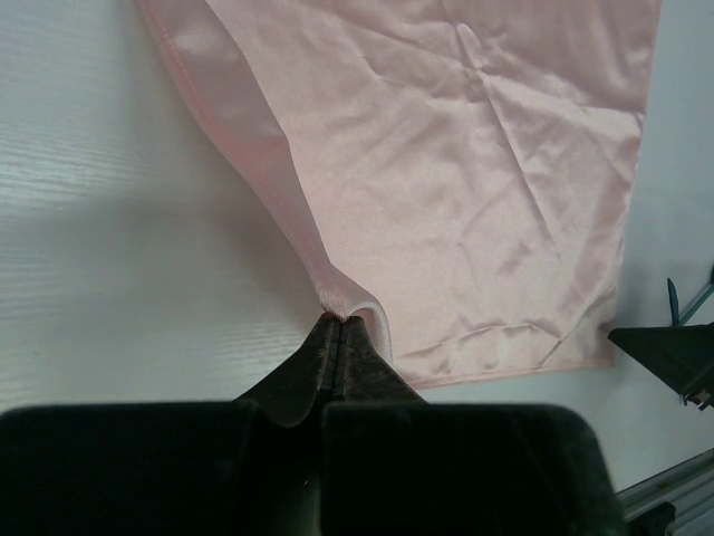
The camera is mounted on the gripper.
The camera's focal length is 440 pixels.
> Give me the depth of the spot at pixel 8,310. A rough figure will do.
Approximately 20 cm
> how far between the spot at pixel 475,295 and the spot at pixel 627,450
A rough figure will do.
Approximately 34 cm
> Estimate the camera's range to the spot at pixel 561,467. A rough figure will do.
Approximately 3 cm
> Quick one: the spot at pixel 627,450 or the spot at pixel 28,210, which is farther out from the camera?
The spot at pixel 627,450
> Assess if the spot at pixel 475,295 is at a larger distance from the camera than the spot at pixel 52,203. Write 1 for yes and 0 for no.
1
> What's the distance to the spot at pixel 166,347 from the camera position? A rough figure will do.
Approximately 23 cm
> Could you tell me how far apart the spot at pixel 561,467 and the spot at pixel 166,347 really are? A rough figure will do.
Approximately 24 cm
